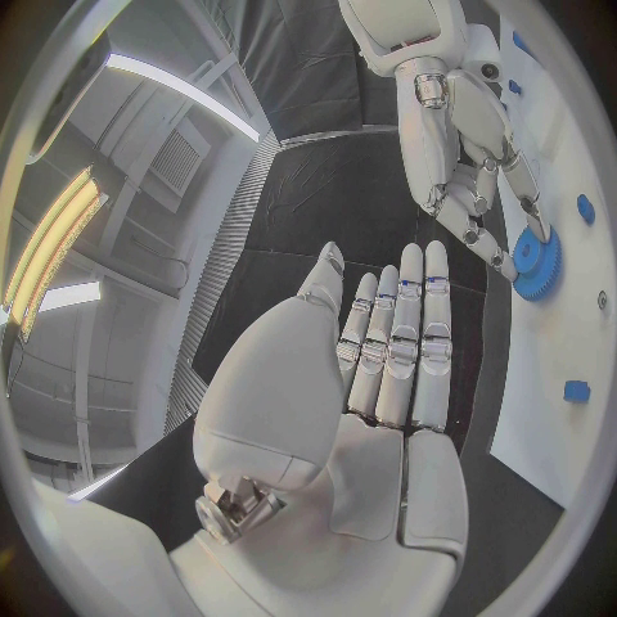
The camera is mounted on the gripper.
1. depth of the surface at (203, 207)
Close to 4.7 feet.
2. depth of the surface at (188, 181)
Roughly 4.6 feet from the viewpoint.
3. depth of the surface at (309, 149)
About 3.4 feet.
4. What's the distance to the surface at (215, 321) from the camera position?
I'd say 3.3 feet.
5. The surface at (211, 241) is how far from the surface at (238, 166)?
My estimate is 2.3 feet.
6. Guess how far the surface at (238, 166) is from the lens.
That's 4.7 feet.
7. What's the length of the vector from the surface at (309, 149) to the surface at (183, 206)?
About 4.5 feet.
